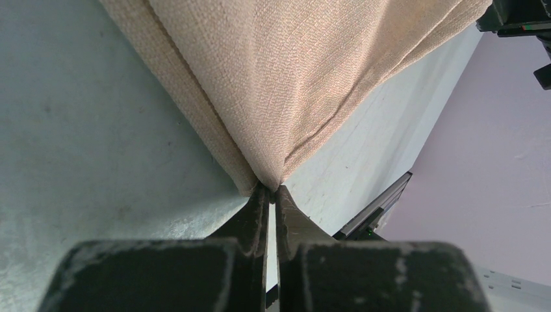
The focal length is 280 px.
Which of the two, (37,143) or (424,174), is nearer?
(37,143)

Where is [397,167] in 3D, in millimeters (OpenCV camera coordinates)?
(211, 17, 487)

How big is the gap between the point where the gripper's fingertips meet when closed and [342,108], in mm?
65

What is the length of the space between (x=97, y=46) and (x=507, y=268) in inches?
31.51

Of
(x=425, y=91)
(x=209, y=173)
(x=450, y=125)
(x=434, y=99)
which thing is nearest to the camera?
(x=209, y=173)

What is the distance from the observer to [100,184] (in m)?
0.08

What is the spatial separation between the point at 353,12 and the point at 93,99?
114 mm

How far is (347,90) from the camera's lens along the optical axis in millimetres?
162

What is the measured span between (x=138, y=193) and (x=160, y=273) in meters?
0.07

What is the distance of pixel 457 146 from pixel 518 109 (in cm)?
12.4

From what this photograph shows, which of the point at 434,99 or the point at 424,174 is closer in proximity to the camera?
the point at 434,99

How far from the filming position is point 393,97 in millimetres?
264

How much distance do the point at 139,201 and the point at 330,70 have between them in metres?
0.10

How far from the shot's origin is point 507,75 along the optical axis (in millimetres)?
541

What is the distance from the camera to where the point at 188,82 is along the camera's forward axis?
8.1cm

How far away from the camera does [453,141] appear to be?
0.62 meters

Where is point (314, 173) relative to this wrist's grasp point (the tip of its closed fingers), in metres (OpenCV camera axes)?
(0.029, -0.006, 0.054)

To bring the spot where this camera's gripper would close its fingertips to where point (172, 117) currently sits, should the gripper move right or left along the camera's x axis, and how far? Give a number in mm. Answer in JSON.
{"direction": "left", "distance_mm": 31}

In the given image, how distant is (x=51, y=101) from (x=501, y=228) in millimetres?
768

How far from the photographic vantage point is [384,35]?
16.0 centimetres

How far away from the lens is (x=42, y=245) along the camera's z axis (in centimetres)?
7.6

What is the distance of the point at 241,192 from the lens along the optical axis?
133 millimetres

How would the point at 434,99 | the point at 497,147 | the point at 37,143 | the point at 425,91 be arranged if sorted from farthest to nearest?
1. the point at 497,147
2. the point at 434,99
3. the point at 425,91
4. the point at 37,143

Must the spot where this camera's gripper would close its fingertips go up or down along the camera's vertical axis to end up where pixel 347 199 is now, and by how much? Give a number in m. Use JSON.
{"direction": "down", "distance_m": 0.030}

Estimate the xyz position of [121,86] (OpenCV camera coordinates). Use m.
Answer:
(-0.040, -0.018, 0.071)

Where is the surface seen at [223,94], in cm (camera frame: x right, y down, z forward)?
(-1.7, -2.0, 8.7)
